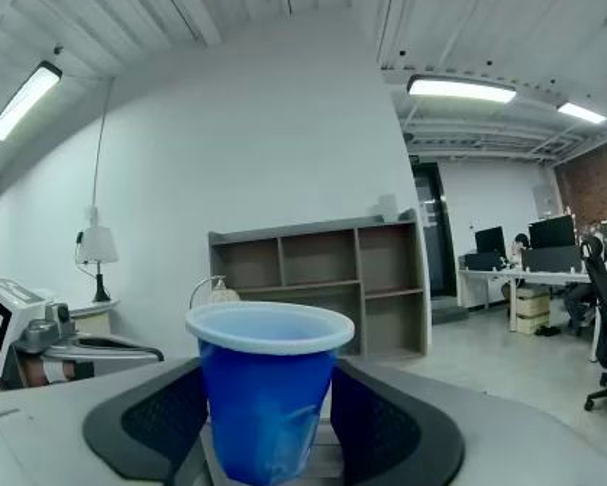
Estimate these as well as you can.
[request] What's the camera's distance to the spot at (199,244)? I need it in cm.
[reply] 104.3 cm.
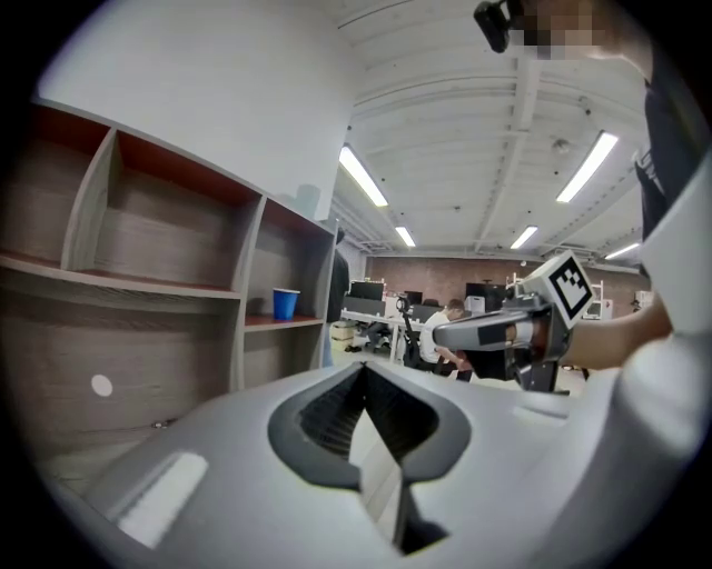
[request] What's the camera's distance to the spot at (364,211)? I need it in cm.
[reply] 347.5 cm.
